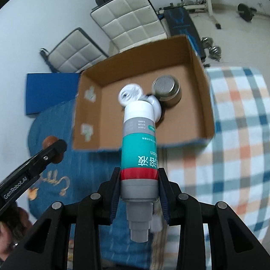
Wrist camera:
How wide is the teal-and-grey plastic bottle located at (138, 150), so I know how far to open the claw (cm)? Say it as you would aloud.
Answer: Three centimetres.
